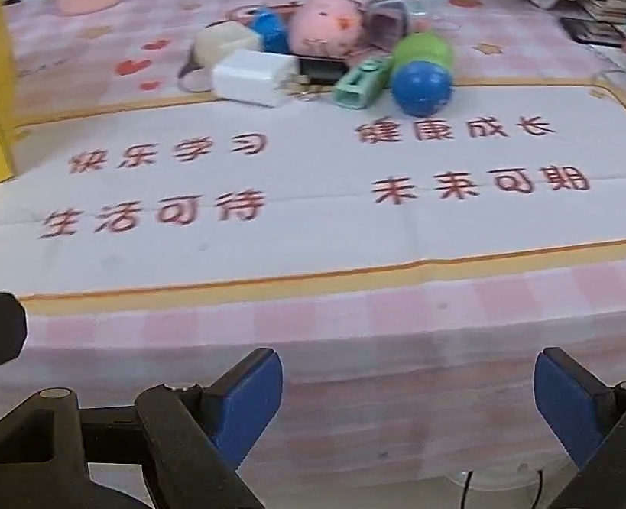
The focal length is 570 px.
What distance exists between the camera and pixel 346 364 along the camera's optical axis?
256 millimetres

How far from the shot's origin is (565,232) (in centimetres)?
29.1

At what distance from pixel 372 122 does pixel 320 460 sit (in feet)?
0.727

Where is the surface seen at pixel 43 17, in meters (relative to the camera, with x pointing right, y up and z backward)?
(-0.348, 0.284, -0.613)

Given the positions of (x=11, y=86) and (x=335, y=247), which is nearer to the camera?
(x=335, y=247)

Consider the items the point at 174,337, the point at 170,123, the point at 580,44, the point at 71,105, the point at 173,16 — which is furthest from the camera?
the point at 173,16

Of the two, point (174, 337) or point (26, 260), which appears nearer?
point (174, 337)

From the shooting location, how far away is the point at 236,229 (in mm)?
307

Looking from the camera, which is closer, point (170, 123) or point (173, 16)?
point (170, 123)

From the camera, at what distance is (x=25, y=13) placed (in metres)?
0.641

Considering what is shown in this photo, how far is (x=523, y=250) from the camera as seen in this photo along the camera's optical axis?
0.284 m

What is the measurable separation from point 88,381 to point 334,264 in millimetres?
137

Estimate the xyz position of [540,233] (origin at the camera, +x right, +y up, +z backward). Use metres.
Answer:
(0.122, 0.011, -0.292)

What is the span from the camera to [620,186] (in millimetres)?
319

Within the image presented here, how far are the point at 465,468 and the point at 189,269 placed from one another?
0.191m

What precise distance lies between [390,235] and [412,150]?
8.2cm

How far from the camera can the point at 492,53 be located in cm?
46.8

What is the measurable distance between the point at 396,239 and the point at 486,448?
12.8 centimetres

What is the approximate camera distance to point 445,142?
1.184ft

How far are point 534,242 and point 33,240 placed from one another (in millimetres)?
284

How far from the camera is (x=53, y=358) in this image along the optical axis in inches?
10.03

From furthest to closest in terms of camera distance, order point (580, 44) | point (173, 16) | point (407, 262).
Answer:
point (173, 16) → point (580, 44) → point (407, 262)

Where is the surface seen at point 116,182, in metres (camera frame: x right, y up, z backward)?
(-0.125, 0.044, -0.345)
